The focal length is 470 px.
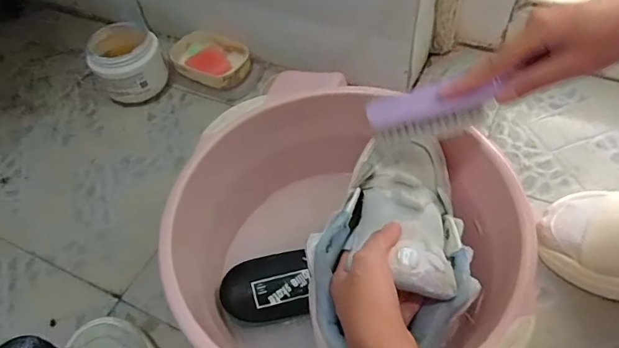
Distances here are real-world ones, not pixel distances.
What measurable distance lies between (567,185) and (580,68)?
0.24 m

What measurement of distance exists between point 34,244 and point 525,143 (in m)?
0.61

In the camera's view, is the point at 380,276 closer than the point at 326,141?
Yes

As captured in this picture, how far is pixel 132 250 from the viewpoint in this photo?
0.54 m

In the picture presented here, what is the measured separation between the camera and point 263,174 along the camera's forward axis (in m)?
0.51

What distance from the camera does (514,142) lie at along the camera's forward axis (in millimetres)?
594

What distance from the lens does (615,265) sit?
1.449 ft

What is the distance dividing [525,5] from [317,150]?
0.37 m

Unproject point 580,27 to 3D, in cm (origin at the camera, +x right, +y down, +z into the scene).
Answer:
(19.5, -10.6, 33.8)

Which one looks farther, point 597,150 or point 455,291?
point 597,150

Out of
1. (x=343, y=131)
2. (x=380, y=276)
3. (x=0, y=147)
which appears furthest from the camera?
(x=0, y=147)

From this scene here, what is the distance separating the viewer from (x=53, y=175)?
61.9cm

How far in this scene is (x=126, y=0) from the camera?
786 millimetres

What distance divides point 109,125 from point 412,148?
0.45m

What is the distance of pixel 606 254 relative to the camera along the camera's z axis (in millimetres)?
443

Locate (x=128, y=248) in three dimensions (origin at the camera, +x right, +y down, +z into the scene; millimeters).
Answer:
(-209, 87, 543)

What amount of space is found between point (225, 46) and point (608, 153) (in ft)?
1.82

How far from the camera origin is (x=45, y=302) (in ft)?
1.68

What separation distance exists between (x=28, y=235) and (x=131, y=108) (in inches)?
8.90

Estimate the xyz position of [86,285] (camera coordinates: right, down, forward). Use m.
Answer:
(-0.249, 0.124, 0.521)

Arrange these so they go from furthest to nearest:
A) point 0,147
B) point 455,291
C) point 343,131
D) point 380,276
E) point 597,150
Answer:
point 0,147 → point 597,150 → point 343,131 → point 455,291 → point 380,276

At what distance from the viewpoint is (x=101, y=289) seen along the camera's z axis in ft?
1.69

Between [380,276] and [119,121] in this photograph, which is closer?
[380,276]
